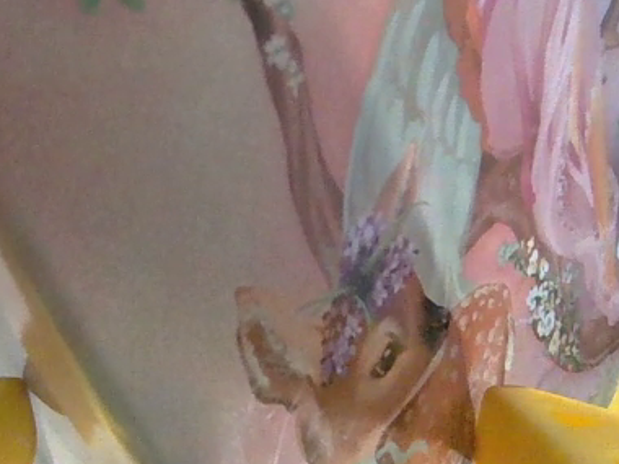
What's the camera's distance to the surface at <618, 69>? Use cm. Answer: 11.0cm
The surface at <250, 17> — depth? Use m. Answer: 0.053m
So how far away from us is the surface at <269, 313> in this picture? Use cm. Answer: 6.2cm
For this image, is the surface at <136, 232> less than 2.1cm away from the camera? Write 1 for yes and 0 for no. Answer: 0
